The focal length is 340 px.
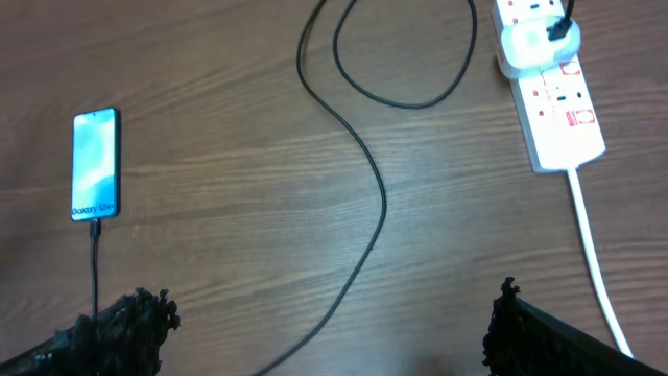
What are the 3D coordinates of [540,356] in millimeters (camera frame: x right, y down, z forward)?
(47, 38, 75)

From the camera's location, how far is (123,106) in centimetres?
49.2

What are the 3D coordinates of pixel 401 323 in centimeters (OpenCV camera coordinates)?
(7.7, 14.9, 36.8)

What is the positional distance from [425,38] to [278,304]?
367mm

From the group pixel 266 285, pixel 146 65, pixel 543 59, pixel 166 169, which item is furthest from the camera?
pixel 146 65

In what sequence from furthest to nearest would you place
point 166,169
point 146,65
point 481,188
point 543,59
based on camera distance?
1. point 146,65
2. point 166,169
3. point 481,188
4. point 543,59

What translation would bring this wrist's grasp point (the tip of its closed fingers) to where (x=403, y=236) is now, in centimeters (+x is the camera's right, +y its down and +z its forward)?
(8.2, 2.2, 28.7)

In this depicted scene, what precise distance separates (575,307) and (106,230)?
57.3 centimetres

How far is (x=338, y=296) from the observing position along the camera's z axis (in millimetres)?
385

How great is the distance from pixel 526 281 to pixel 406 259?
0.123m

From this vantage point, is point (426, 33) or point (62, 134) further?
point (62, 134)

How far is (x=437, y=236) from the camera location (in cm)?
37.4

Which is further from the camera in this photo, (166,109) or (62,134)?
(62,134)

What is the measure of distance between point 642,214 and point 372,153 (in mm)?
281

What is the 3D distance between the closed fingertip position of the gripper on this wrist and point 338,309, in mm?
308

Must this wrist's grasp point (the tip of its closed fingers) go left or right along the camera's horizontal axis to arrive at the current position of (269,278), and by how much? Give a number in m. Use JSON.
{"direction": "left", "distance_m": 0.073}

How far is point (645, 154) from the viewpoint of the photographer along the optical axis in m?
0.344

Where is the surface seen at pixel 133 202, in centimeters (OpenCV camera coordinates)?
(-27.2, 2.2, 46.2)

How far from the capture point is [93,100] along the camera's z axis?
19.92 inches

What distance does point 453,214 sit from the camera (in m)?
0.374

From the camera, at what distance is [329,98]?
0.427 meters

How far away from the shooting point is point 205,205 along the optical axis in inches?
17.29

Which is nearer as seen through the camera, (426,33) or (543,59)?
(543,59)

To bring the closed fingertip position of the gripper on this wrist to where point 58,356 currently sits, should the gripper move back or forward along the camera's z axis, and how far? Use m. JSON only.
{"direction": "back", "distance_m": 0.036}

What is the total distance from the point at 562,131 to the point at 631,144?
0.262 ft

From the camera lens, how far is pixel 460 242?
368 mm

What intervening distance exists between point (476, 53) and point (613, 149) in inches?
6.98
